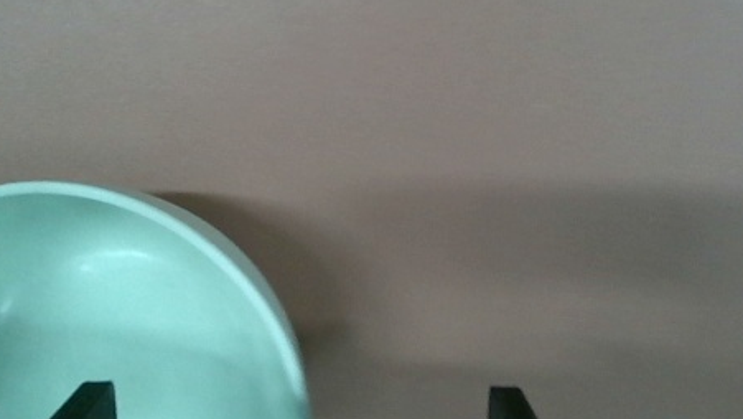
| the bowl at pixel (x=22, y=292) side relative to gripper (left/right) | left |
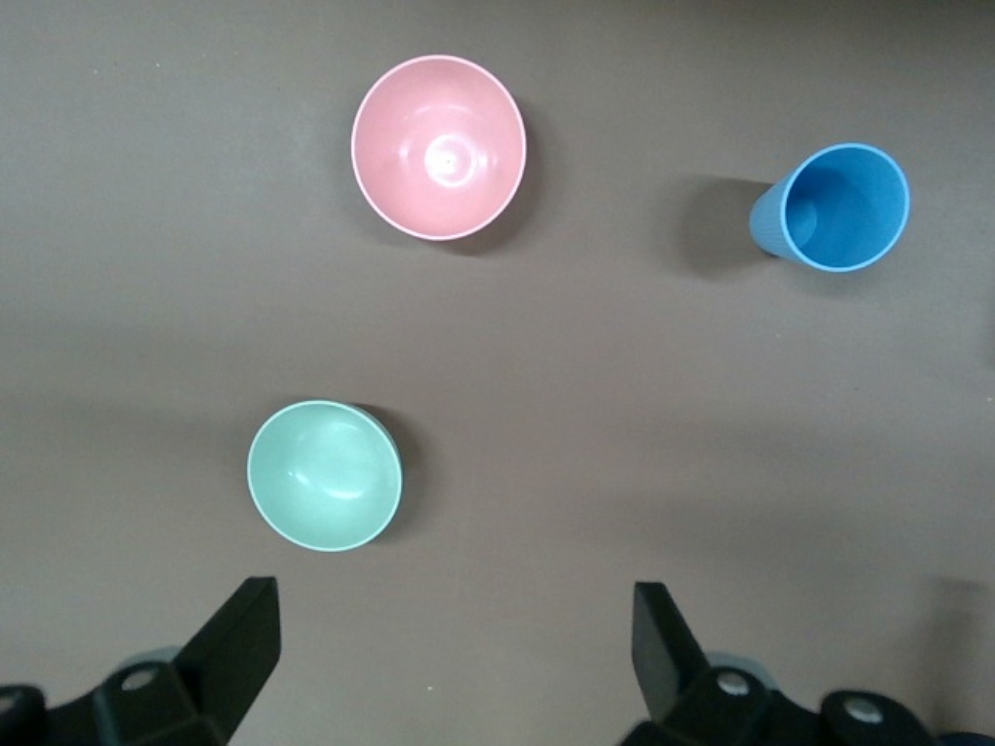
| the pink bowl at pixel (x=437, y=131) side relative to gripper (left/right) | left |
